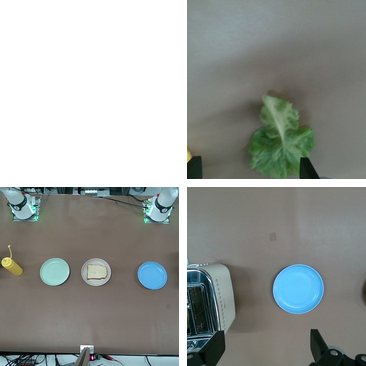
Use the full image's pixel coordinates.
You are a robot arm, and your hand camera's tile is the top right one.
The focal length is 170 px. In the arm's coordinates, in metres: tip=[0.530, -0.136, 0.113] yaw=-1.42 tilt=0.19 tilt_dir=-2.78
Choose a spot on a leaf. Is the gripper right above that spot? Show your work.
Leaf: pixel (281, 140)
Going straight down, the gripper lands at: (253, 115)
Gap right in the picture ~ 0.045 m
Gap up in the picture ~ -0.039 m
Picture right, in the arm's axes = (cos(yaw), sin(yaw)) = (cos(-1.42), sin(-1.42)) = (0.150, -0.989)
Picture up, in the arm's axes = (-sin(yaw), cos(yaw)) = (0.989, 0.150)
Move = gap right * picture right + gap up * picture up = 0.045 * (0.150, -0.989) + (-0.039) * (0.989, 0.150) = (-0.032, -0.050) m
Target = tip + move = (0.530, -0.136) + (-0.032, -0.050) = (0.498, -0.186) m
Length of the move = sqrt((-0.032)**2 + (-0.050)**2) = 0.059 m
Lined up (within 0.02 m)? 0.059 >= 0.02, so no
